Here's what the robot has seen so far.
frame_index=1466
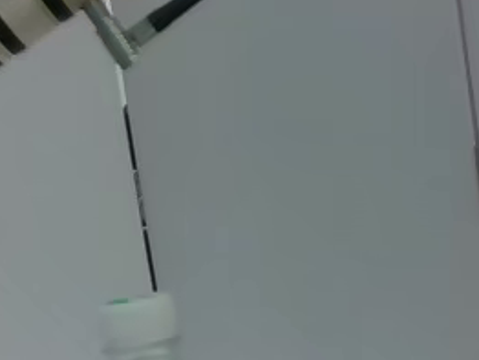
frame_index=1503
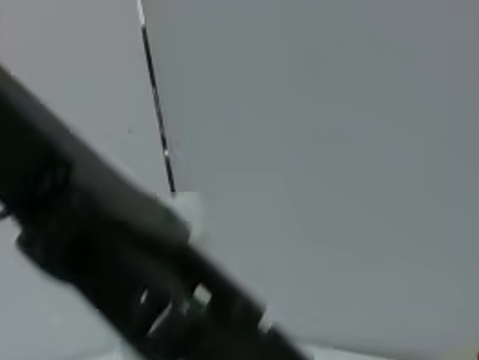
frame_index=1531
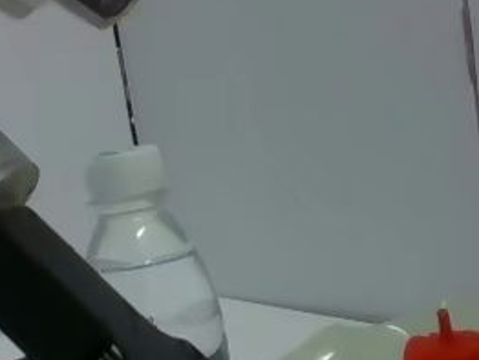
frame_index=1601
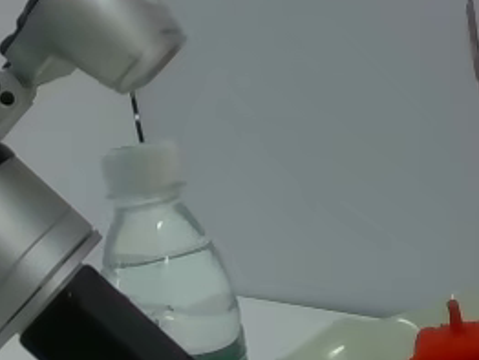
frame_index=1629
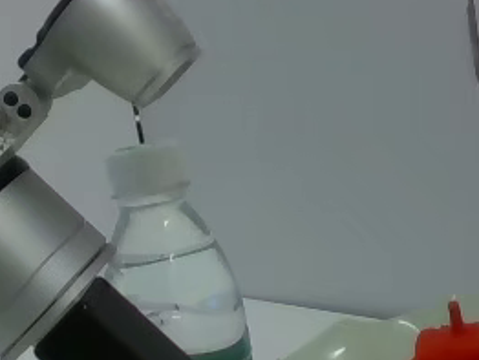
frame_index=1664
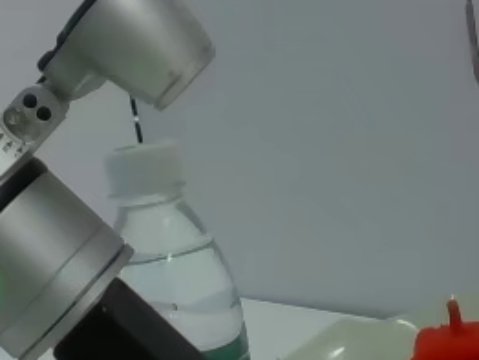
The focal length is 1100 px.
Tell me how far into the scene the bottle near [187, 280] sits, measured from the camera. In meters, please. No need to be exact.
0.44m.

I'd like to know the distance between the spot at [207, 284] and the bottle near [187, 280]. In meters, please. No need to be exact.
0.01m.

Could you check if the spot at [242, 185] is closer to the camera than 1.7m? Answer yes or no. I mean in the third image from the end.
Yes.

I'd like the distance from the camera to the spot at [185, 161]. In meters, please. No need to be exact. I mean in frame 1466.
0.94m.

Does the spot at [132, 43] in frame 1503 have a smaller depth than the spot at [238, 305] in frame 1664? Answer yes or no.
No.

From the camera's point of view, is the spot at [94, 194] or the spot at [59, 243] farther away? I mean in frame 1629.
The spot at [94, 194].

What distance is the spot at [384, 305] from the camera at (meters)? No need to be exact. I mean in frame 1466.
0.77m.

